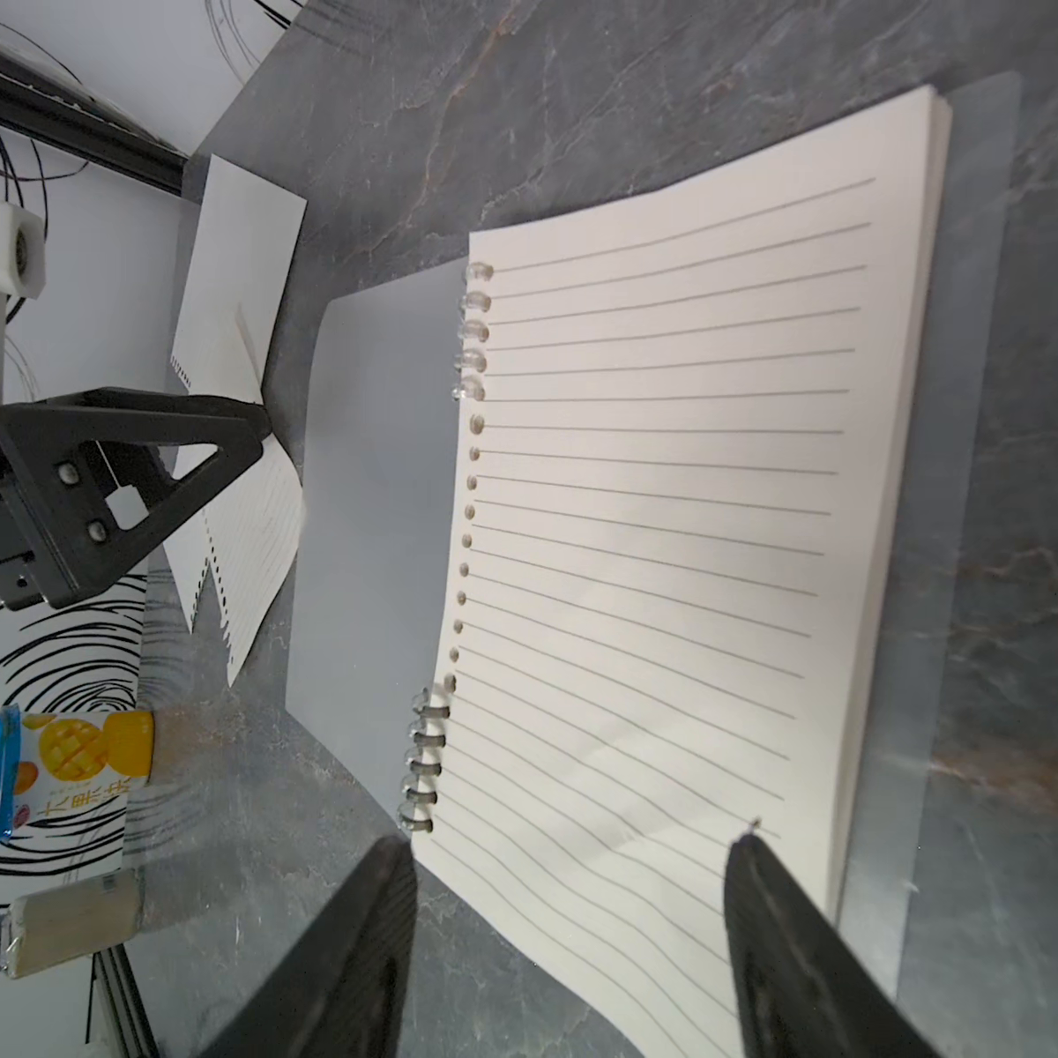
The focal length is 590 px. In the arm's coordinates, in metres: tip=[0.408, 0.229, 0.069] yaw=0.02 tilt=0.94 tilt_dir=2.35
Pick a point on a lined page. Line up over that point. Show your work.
Lined page: pixel (683, 428)
Going straight down, the gripper lands at: (742, 796)
Offset right in the picture ≈ -0.011 m
Offset up in the picture ≈ 0.083 m
Picture right, in the arm's axes = (cos(yaw), sin(yaw)) = (cos(0.02), sin(0.02)) = (1.000, 0.020)
Picture up, in the arm's axes = (-sin(yaw), cos(yaw)) = (-0.020, 1.000)
Move = offset right × picture right + offset up × picture up = -0.011 × (1.000, 0.020) + 0.083 × (-0.020, 1.000) = (-0.013, 0.083) m
Goal = tip + move = (0.408, 0.229) + (-0.013, 0.083) = (0.395, 0.312) m
Length of the move = √((-0.013)² + 0.083²) = 0.084 m
Already lined up (within 0.02 m)? 0.084 ≥ 0.02, so no
